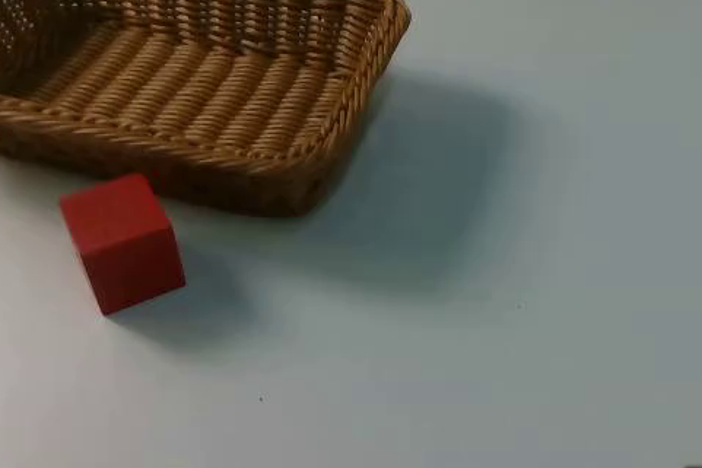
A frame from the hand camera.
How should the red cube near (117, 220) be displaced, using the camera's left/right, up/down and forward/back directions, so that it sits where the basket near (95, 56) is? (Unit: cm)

left: 7.3, up: 13.5, forward: 18.5

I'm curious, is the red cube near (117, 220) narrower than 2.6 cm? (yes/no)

no

